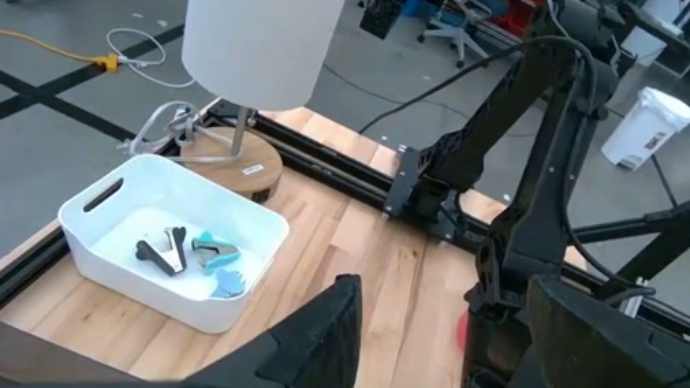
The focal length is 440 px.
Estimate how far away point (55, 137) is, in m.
1.615
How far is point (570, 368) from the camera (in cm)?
8.5
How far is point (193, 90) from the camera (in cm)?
213.5
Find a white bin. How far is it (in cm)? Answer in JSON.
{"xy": [163, 197], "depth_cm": 53.4}
